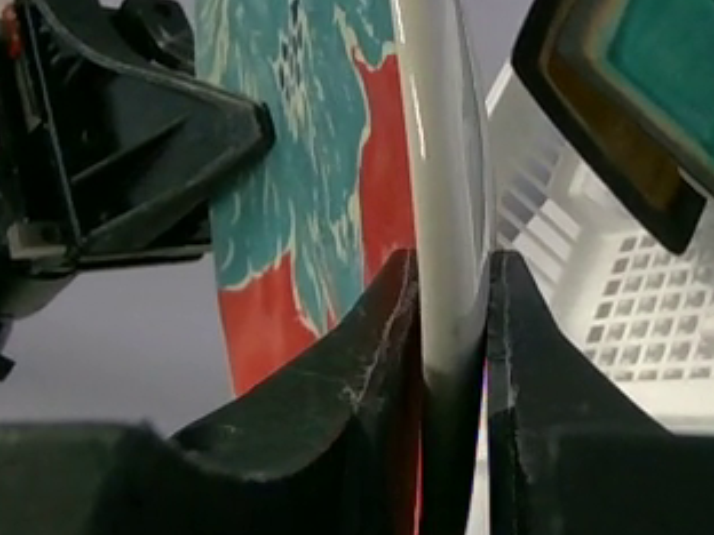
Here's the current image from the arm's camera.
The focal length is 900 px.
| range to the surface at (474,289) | 0.116 metres |
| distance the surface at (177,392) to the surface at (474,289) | 0.721 metres |
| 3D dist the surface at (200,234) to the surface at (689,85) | 0.341 metres |
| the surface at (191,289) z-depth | 0.789 metres |
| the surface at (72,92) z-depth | 0.310 metres |
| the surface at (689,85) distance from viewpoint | 0.521 metres |
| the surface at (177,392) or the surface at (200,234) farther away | The surface at (177,392) |
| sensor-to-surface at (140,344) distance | 0.790 metres |
